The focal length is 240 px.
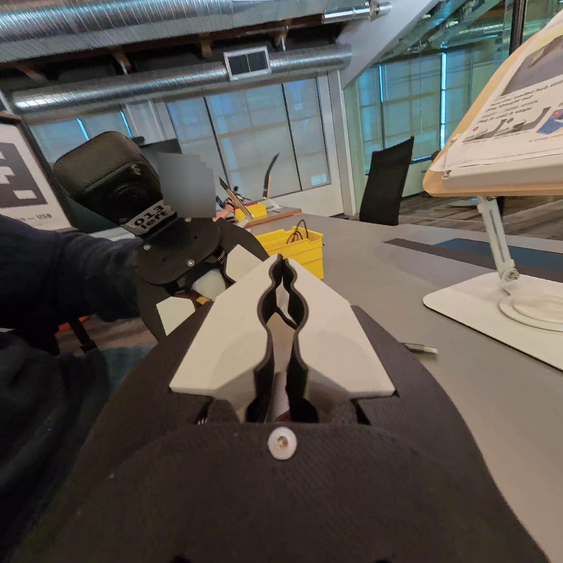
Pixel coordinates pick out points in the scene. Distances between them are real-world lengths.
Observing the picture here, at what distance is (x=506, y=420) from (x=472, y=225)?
3442mm

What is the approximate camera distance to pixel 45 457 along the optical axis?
0.216 metres

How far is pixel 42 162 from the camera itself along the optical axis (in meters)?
0.643

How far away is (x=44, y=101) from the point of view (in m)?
3.395

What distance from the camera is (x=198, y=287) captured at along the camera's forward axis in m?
0.202

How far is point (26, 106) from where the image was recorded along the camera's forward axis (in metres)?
3.370

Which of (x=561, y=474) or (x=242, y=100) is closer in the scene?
(x=561, y=474)

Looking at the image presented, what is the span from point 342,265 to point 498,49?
7198mm

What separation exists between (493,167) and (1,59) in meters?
4.315

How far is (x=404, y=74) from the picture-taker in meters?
4.900

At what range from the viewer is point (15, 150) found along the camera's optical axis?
0.595m

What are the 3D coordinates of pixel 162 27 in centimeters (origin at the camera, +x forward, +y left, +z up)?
(251.8, 126.8, 270.9)

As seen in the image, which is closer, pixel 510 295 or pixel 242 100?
pixel 510 295

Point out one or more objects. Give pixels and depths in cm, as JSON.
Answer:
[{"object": "printed sheet", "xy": [503, 128], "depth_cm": 27.3}, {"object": "yellow bin", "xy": [292, 247], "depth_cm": 48.9}]

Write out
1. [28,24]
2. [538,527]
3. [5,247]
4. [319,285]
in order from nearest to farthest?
[319,285] < [538,527] < [5,247] < [28,24]

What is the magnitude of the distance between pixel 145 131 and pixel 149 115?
0.268 m

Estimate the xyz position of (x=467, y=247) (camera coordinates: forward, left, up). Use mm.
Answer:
(528, -416, 77)

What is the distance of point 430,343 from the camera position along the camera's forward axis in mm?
282
